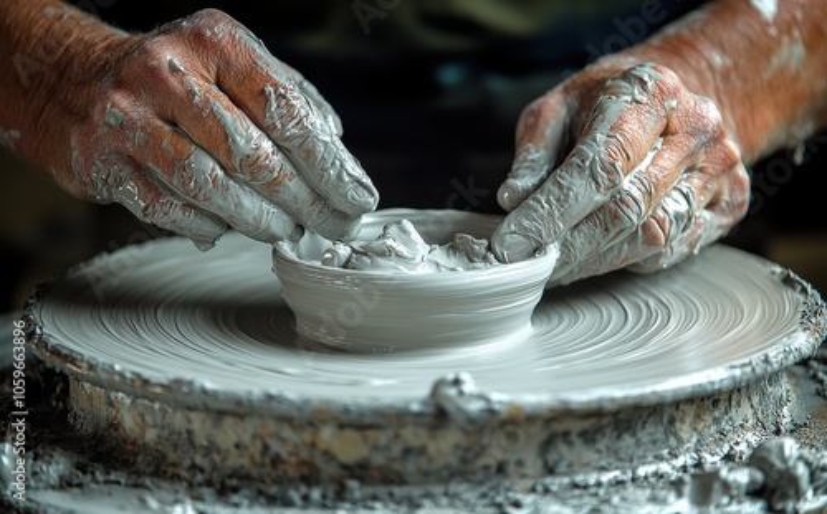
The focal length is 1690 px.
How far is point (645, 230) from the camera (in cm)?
86.7
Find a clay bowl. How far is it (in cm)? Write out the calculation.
Location: (409, 295)
Edges: (283, 291), (541, 291)
Span in the image = 541 − 283 = 258 px
Actual span ≈ 12.3 cm
Depth = focal length × actual span / span in the image = 1690 × 12.3 / 258 = 80.6 cm
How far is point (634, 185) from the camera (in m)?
0.851
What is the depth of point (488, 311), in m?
0.810
